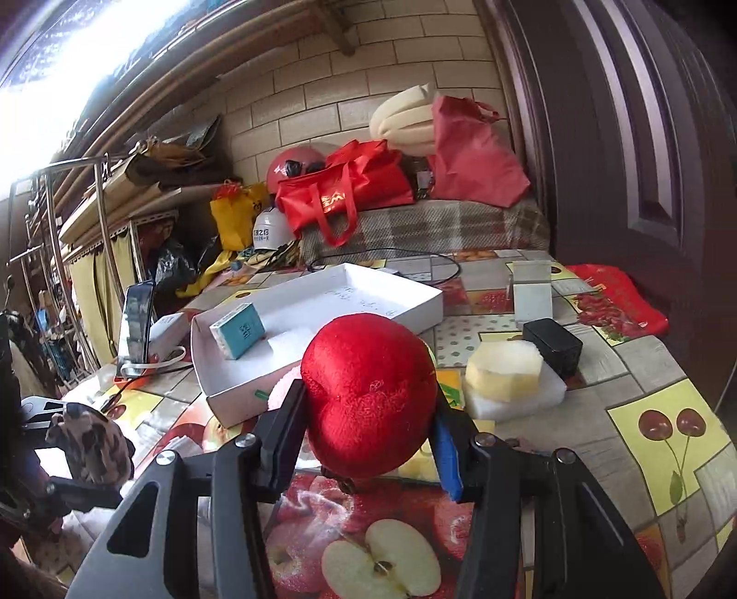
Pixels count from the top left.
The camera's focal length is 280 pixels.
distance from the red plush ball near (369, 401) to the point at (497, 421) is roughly 16 cm
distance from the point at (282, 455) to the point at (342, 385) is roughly 3 cm
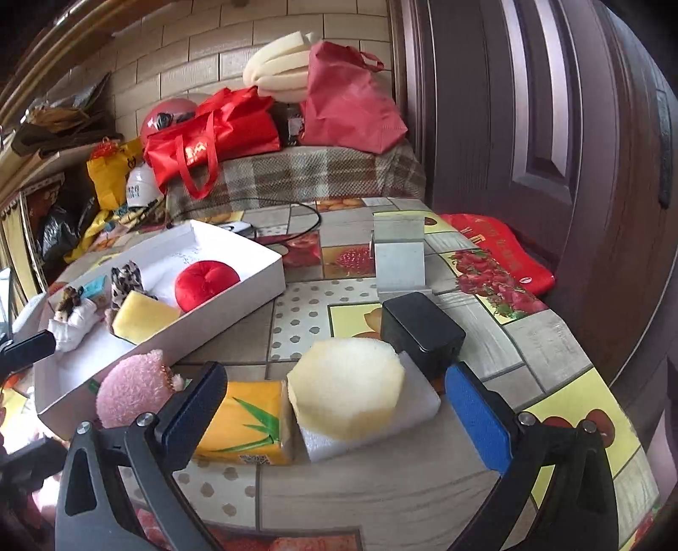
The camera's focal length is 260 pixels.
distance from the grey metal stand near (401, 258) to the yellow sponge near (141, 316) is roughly 26 cm
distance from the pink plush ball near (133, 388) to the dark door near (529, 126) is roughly 79 cm
